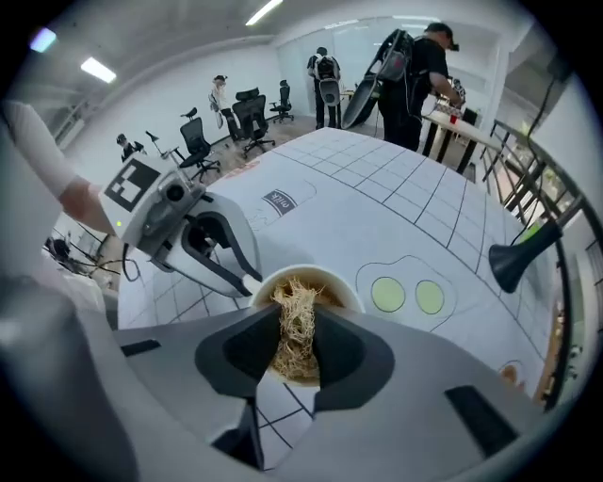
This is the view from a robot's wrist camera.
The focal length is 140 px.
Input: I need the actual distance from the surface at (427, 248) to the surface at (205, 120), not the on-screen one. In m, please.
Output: 5.650
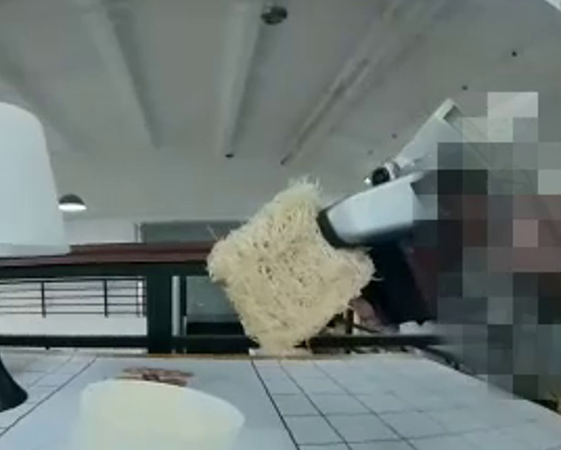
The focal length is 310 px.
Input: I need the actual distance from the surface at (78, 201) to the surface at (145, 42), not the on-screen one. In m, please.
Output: 2.900
